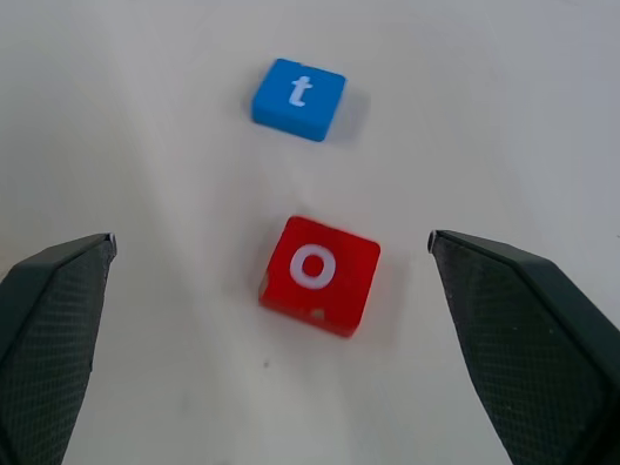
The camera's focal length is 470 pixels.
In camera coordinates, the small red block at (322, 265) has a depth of 142 millimeters.
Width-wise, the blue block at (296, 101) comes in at 30 millimeters.
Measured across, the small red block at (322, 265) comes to 30 millimeters.
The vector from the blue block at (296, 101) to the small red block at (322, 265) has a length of 69 millimeters.
